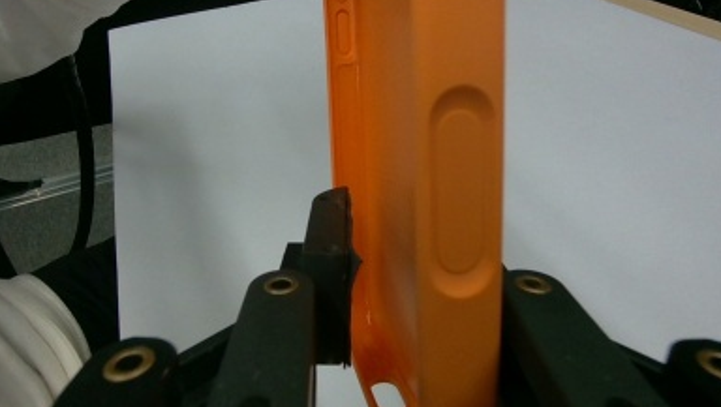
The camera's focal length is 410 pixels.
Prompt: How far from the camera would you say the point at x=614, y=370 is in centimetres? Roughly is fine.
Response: about 5 cm

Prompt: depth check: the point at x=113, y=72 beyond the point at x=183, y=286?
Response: yes

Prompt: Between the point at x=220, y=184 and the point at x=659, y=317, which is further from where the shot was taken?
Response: the point at x=220, y=184

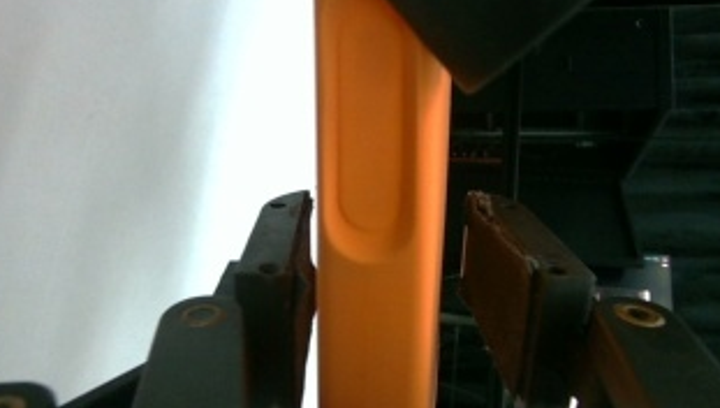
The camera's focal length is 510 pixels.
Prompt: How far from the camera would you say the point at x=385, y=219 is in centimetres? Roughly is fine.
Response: about 6 cm

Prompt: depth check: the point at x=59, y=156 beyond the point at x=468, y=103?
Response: no

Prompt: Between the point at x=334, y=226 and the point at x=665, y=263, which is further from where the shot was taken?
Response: the point at x=665, y=263

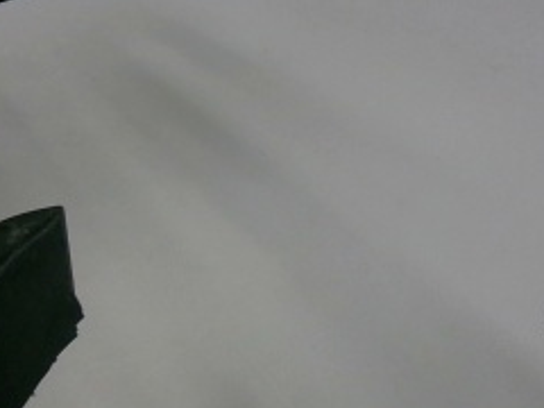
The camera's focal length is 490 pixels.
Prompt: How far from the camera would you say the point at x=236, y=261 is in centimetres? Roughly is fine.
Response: about 22 cm

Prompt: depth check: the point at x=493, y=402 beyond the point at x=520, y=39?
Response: no

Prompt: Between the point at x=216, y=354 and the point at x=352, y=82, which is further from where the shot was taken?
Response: the point at x=352, y=82

